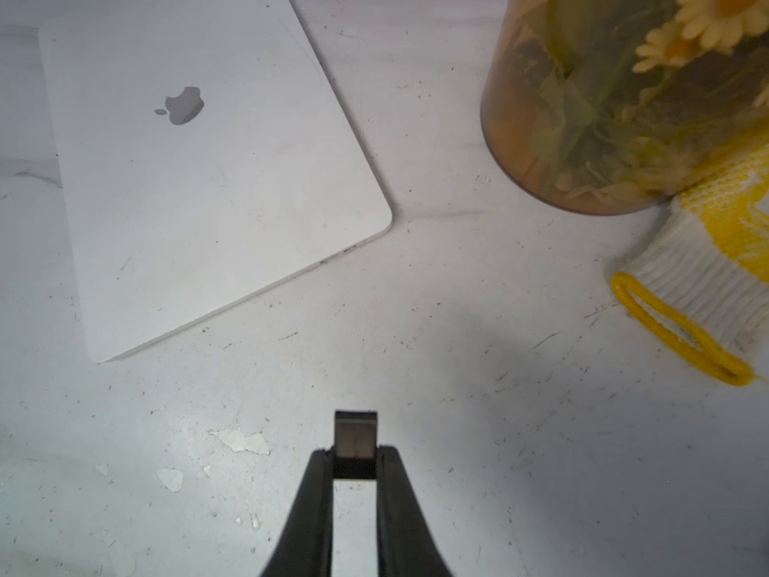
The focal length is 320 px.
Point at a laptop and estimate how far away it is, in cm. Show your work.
Position in the image: (220, 187)
Endpoints: (64, 198), (325, 76)
Size in pixels = sqrt((325 - 64)**2 + (198 - 76)**2) = 288 px
Real size ~ 21.4 cm
Depth = focal length * real size / size in pixels = 320 * 21.4 / 288 = 23.8 cm
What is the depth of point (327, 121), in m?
0.235
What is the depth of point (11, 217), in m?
0.256
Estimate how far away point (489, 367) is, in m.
0.192
